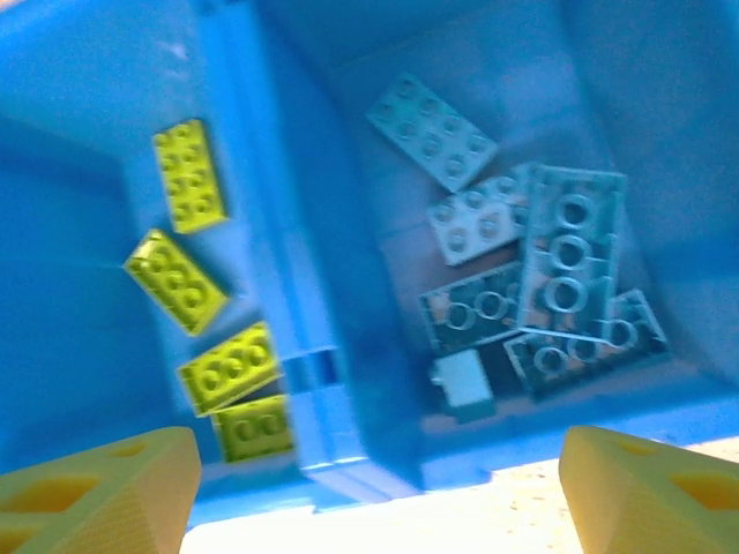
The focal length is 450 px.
<question>When the studs-up blue brick at (x=411, y=115) is spotted before the yellow-green lego at (x=180, y=147) during a straight side-to-side glance across the photo, toward which side, right or left, is the glance moving?</question>
<answer>left</answer>
<question>To move the yellow-green lego at (x=180, y=147) onto the spot of the studs-up blue brick at (x=411, y=115) by the shortest path, which way does it go in the image, left or right?</question>
<answer>right</answer>
